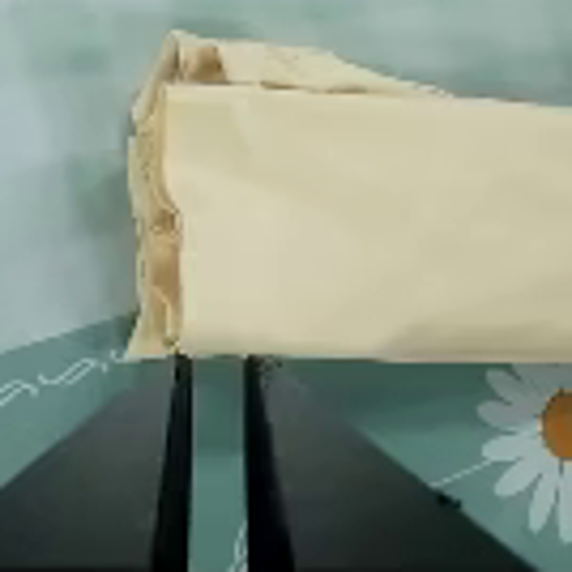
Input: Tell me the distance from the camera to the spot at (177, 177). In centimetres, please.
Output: 41.6
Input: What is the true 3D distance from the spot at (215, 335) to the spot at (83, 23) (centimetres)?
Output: 17.7
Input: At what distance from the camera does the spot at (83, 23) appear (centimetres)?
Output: 48.6
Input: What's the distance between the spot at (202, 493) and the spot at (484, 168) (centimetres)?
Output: 19.7
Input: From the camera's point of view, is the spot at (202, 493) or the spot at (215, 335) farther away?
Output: spot at (202, 493)
